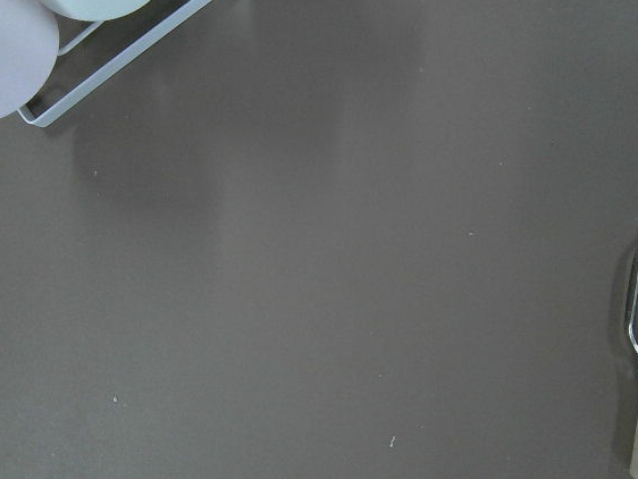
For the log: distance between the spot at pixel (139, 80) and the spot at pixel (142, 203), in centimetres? About 8.2 cm, straight-line.
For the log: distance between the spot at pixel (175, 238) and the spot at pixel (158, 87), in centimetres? About 10.0 cm, straight-line.
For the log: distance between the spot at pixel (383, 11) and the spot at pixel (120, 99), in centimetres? About 18.1 cm, straight-line.
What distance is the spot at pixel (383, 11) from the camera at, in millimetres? Maybe 340 mm.
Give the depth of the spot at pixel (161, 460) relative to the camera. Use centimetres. 35.5 cm, roughly.
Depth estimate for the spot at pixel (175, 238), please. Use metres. 0.350 m from the camera.
